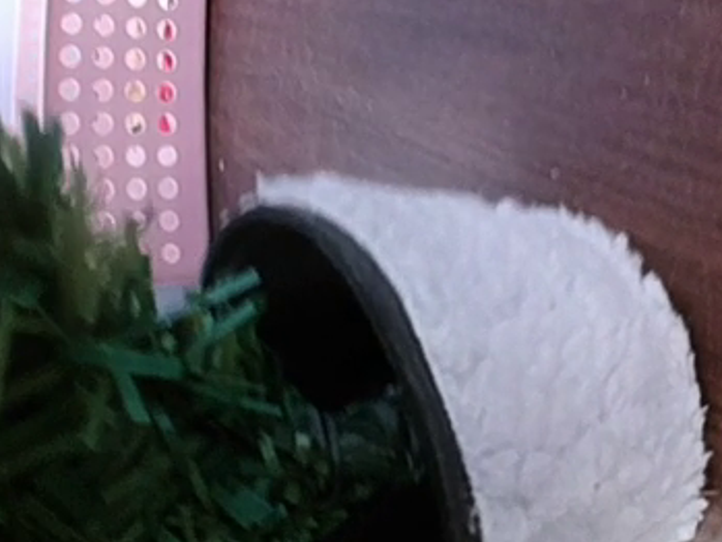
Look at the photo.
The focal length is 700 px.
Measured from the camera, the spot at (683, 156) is 120mm away.
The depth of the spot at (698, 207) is 118mm.
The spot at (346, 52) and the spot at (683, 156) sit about 128mm from each other.
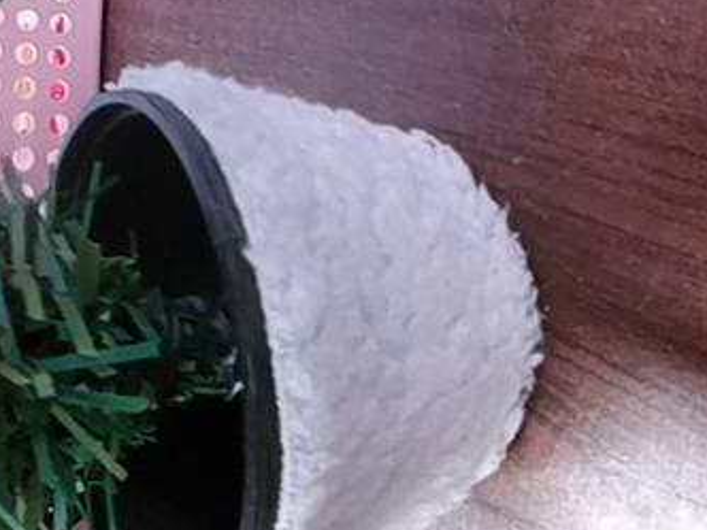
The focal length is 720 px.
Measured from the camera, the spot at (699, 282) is 110mm away.
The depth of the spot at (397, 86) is 162mm.
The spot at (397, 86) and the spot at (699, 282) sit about 83mm from each other.
